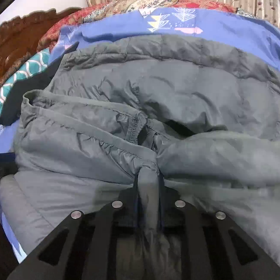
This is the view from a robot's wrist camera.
what is distance between the jacket at (147, 120) and the point at (213, 216)
Give it in centimetres. No need to be exact. Return JSON. Answer: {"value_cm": 9}
Distance of the jacket at (147, 120) from the lens? Give it in centimetres. No need to be exact. Return JSON. Answer: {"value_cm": 12}
If I'm looking through this camera, how far away is the point at (60, 92)? Give it in centimetres. No need to be exact. Return JSON. Answer: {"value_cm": 15}
Estimate the extra distance from the camera to the point at (104, 177) compared with the point at (213, 216). Give it in centimetres. No need to be exact. Return JSON. Answer: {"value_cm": 5}
What depth would a depth sensor at the camera report for the point at (79, 163)? Give it in centimetres. No need to be exact. Return JSON. Answer: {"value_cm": 11}
Give me the range from the camera to the point at (154, 140). Give it in centimetres. No need to be exact. Return JSON. Answer: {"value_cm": 12}
